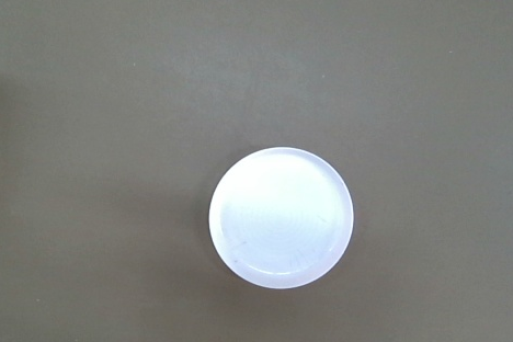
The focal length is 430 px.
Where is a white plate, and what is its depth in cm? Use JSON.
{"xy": [281, 212], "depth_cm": 55.7}
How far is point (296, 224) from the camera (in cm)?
56.0
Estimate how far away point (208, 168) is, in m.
0.56
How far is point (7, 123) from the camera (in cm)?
55.7
